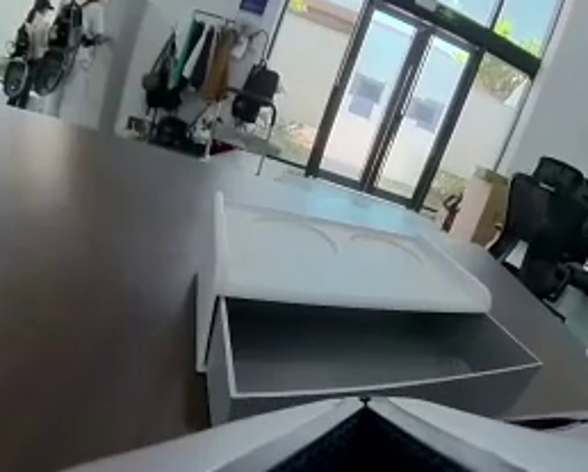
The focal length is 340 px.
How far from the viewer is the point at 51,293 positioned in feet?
0.85

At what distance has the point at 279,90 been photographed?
12.772 feet

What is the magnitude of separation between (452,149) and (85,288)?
4917 millimetres

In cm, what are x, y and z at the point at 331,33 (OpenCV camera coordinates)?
(39.6, -256.2, 394.6)

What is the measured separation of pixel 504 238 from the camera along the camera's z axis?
6.207ft

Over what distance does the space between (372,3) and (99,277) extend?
4712 mm

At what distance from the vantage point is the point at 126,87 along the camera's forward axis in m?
3.88

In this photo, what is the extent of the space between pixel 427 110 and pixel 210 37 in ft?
9.40

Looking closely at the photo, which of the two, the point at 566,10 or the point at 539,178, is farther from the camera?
the point at 566,10

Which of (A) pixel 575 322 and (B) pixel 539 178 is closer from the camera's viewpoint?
(B) pixel 539 178

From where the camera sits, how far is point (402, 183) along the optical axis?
4.66m

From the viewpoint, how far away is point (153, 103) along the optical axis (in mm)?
3762

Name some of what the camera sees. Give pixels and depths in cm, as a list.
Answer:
- box (324, 254): 29.1 cm

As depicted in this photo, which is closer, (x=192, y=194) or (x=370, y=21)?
(x=192, y=194)

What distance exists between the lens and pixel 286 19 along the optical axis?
3.89 metres

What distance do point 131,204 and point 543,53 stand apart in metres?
5.54

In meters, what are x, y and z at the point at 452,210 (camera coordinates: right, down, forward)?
(2.157, -0.346, 4.362)

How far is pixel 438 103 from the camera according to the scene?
4202mm
